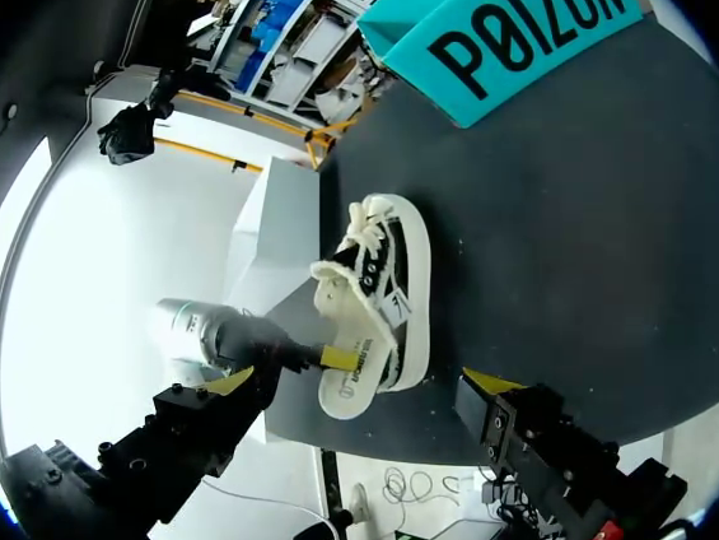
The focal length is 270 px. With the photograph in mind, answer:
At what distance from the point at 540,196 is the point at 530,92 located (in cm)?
15.4

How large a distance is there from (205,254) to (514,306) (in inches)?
69.89

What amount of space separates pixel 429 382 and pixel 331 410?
11.7 cm

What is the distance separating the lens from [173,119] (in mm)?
1518

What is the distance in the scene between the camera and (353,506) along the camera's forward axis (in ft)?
3.945

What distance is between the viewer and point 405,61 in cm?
22.6

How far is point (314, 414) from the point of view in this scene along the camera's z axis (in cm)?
46.9

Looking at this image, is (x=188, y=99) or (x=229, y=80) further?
(x=229, y=80)

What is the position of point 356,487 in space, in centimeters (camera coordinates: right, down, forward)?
(-1.5, 135.7, 128.2)

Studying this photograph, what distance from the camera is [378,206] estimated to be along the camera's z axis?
0.354 m

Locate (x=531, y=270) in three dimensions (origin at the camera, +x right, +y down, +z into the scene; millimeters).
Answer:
(164, -1, 220)

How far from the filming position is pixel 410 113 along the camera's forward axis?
423 millimetres

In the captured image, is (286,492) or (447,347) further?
(286,492)

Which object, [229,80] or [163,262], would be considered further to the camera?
[229,80]

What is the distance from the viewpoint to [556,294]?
194 millimetres

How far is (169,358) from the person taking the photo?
34.4 cm

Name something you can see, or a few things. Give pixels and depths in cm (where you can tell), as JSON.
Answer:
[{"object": "teal shoebox", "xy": [512, 43]}, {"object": "shoe", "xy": [383, 312], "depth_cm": 28.4}, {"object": "white box", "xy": [276, 233], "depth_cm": 52.8}]

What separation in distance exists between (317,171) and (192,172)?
61.53 inches
